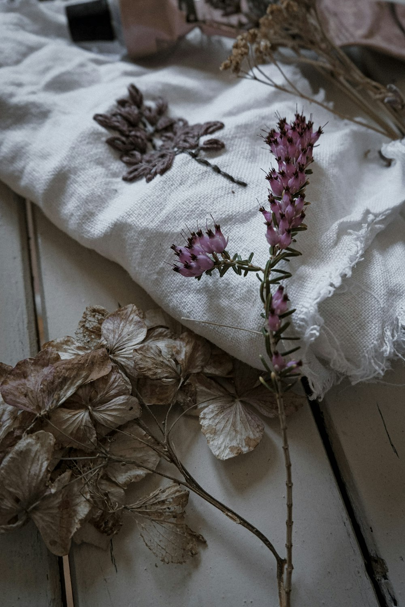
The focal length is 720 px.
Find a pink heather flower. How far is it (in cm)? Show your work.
Pixel: (288, 178)
Opposite edges: (278, 247), (297, 112)
Size in pixels = √((297 - 278)² + (247 - 112)²) = 136 px
Real size ≈ 4.8 cm
Depth = focal length × real size / size in pixels = 720 × 4.8 / 136 = 25.4 cm
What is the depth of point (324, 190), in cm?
28.2
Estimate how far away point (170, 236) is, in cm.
28.2
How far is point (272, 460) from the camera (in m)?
0.267
